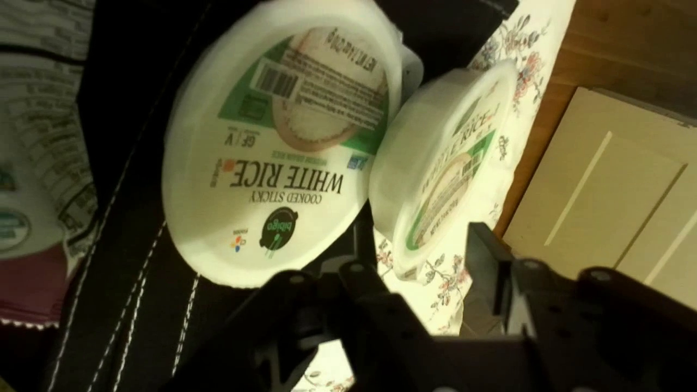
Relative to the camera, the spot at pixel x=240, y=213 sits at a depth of 0.170 metres.
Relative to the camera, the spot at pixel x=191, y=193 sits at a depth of 0.146 metres.
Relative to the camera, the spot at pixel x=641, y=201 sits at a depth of 1.221 metres.
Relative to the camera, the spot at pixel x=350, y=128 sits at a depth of 0.197 metres.
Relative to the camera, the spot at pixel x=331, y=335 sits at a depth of 0.121 metres.
